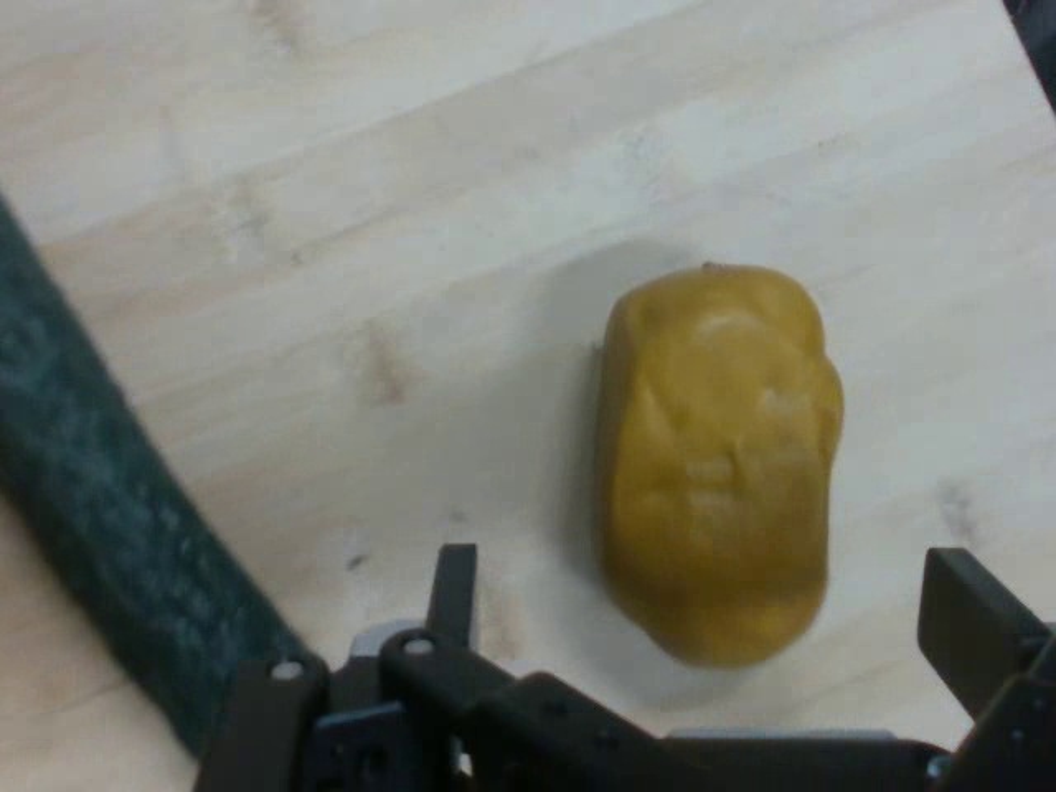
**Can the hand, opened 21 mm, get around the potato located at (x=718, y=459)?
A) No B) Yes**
A) No

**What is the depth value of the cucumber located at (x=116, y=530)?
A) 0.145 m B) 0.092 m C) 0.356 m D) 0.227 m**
D) 0.227 m

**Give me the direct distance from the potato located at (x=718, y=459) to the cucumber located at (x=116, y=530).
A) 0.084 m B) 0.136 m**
B) 0.136 m

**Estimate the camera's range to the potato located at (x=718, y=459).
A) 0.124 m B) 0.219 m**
B) 0.219 m

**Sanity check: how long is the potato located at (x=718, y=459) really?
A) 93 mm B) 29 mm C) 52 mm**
A) 93 mm

